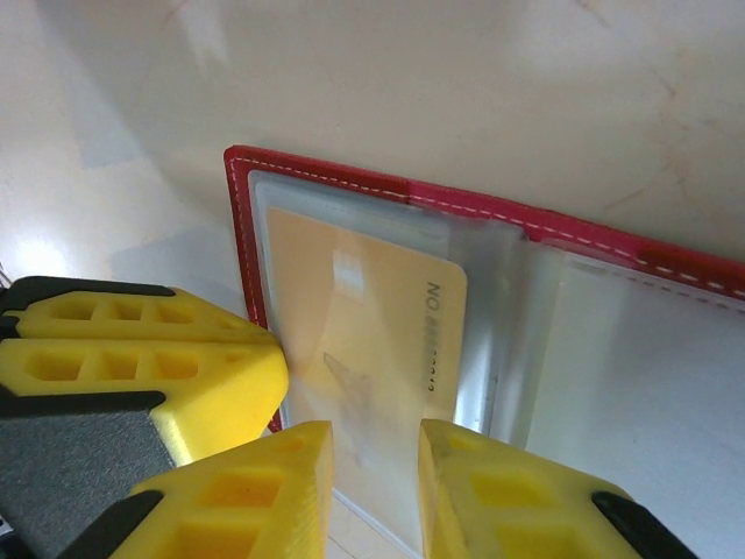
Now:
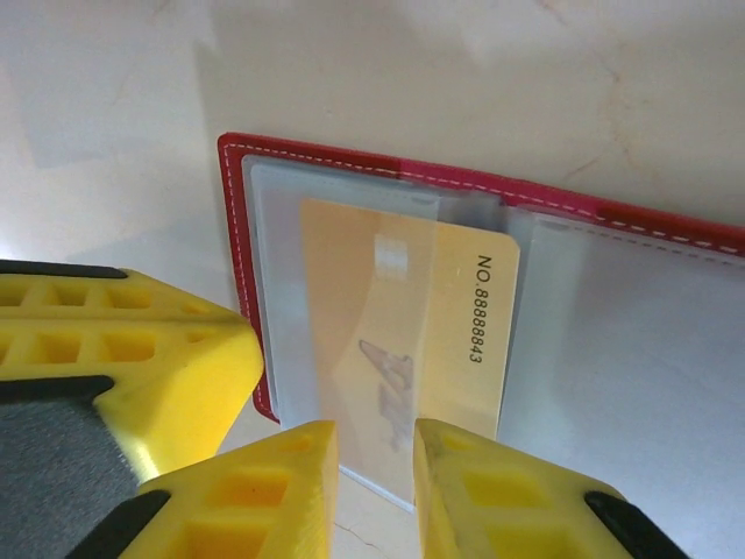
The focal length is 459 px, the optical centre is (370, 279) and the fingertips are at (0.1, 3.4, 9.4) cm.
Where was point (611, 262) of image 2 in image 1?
[652, 315]
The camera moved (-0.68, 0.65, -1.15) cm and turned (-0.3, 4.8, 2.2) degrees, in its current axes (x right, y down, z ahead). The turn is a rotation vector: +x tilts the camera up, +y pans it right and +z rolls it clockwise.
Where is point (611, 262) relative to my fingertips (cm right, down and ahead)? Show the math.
Same point in image 1: (652, 315)
Lens distortion: small
Without the rotation = (652, 315) rotated by (0.3, -4.8, -2.2) degrees = (602, 301)
Shift in y = 301 - 262 = 39 px
Pixels from centre = 301 - 279 = 22 px
Depth = (focal length * move down - pixels from centre * move ahead) / shift = (459 * 0.65 - 22 * (-1.15)) / 39 = (298.35 - (-25.3)) / 39 = 323.65 / 39 = 8.3 cm
Right of the camera = (x - centre x) * depth / focal length = (611 - 370) * 8.3 / 459 = 4.4 cm
Down from the camera = (y - centre y) * depth / focal length = (262 - 279) * 8.3 / 459 = -0.3 cm
Offset = (right, down, depth) - fingertips = (4.4, -0.3, 8.3) - (0.1, 3.4, 9.4) = (4.3, -3.7, -1.1) cm
Between the fingers? no
